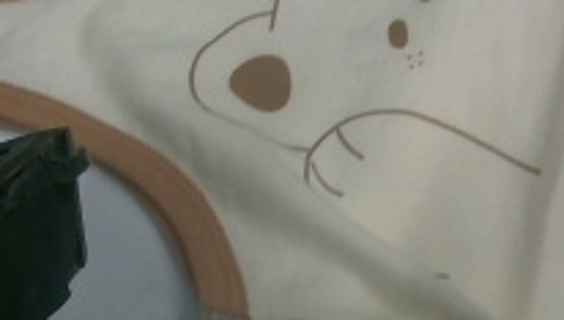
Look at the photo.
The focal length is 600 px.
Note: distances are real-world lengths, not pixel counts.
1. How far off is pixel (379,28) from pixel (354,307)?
10.2 cm.
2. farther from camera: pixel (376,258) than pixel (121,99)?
No.
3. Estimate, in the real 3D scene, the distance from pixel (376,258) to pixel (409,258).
1.6 cm.
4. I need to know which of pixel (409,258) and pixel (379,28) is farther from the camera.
Pixel (379,28).
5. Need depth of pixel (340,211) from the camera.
17.2 cm.
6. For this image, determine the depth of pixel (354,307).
15.8 cm.
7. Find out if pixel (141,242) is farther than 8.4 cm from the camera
Yes.
